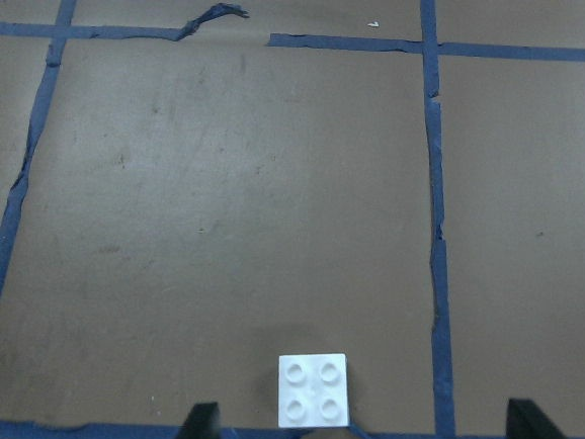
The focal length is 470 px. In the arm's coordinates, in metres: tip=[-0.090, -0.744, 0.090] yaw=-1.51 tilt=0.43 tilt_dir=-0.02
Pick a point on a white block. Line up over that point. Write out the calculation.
White block: pixel (314, 397)
Where the gripper would land: (349, 412)
Error right in the picture ≈ -0.016 m
Error up in the picture ≈ 0.007 m
Picture right, in the arm's axes = (cos(yaw), sin(yaw)) = (cos(-1.51), sin(-1.51)) = (0.061, -0.998)
Picture up, in the arm's axes = (-sin(yaw), cos(yaw)) = (0.998, 0.061)
Move = error right * picture right + error up * picture up = -0.016 * (0.061, -0.998) + 0.007 * (0.998, 0.061) = (0.006, 0.016) m
Goal = tip + move = (-0.090, -0.744) + (0.006, 0.016) = (-0.084, -0.728) m
Distance to move = sqrt(0.006^2 + 0.016^2) = 0.017 m
Lined up already (within 0.02 m)? 0.017 < 0.02, so yes
